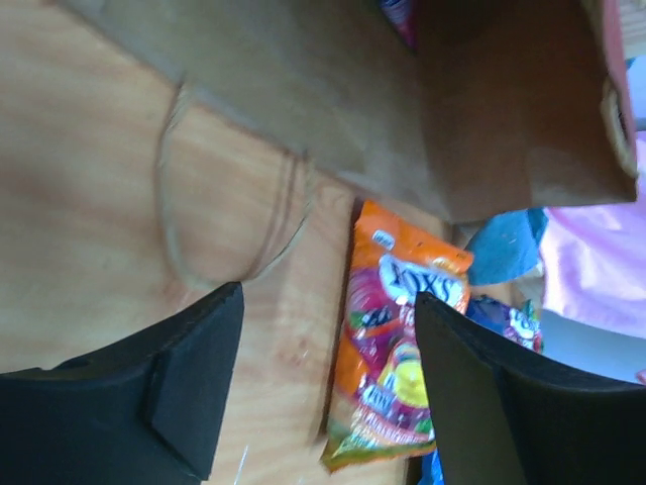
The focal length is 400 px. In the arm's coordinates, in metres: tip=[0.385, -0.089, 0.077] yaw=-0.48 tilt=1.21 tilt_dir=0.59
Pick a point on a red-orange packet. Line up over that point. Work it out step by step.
Red-orange packet: at (399, 344)
Going straight down, the gripper lands at: (220, 289)
Offset right in the picture ≈ 0.126 m
Offset up in the picture ≈ -0.036 m
Picture right, in the arm's axes = (cos(yaw), sin(yaw)) = (cos(-0.48), sin(-0.48)) = (0.887, -0.462)
Picture up, in the arm's axes = (-sin(yaw), cos(yaw)) = (0.462, 0.887)
Move = offset right × picture right + offset up × picture up = 0.126 × (0.887, -0.462) + (-0.036) × (0.462, 0.887) = (0.095, -0.090) m
New position = tip + move = (0.385, -0.089) + (0.095, -0.090) = (0.480, -0.179) m
Distance to move = √(0.095² + (-0.090)²) = 0.131 m
Lined up already (within 0.02 m)? 0.131 ≥ 0.02, so no
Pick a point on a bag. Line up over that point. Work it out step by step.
Bag: at (424, 131)
Going straight down, the gripper lands at: (220, 289)
Offset right in the picture ≈ 0.150 m
Offset up in the picture ≈ 0.119 m
Picture right, in the arm's axes = (cos(yaw), sin(yaw)) = (cos(-0.48), sin(-0.48)) = (0.887, -0.462)
Picture up, in the arm's axes = (-sin(yaw), cos(yaw)) = (0.462, 0.887)
Move = offset right × picture right + offset up × picture up = 0.150 × (0.887, -0.462) + 0.119 × (0.462, 0.887) = (0.188, 0.036) m
New position = tip + move = (0.385, -0.089) + (0.188, 0.036) = (0.573, -0.053) m
Distance to move = √(0.188² + 0.036²) = 0.191 m
Lined up already (within 0.02 m)? 0.191 ≥ 0.02, so no
